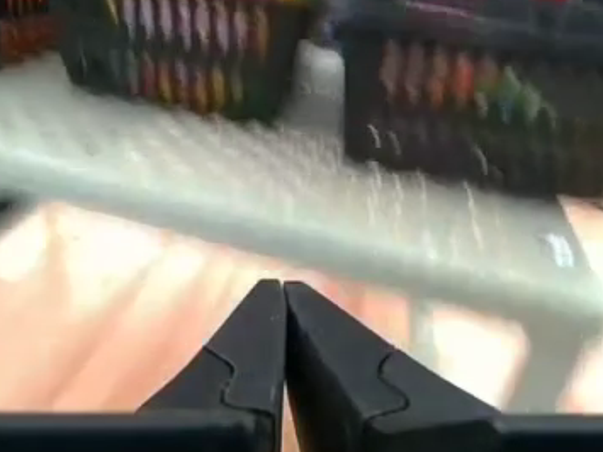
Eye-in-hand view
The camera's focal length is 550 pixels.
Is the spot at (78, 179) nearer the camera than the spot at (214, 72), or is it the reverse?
the spot at (78, 179)
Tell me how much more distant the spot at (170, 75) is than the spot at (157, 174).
3.8 cm
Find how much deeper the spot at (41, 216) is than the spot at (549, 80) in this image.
24.0 cm
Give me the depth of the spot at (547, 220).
18.6 cm
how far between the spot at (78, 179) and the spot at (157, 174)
2.3 cm
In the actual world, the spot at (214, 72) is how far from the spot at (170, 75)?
1.8 cm
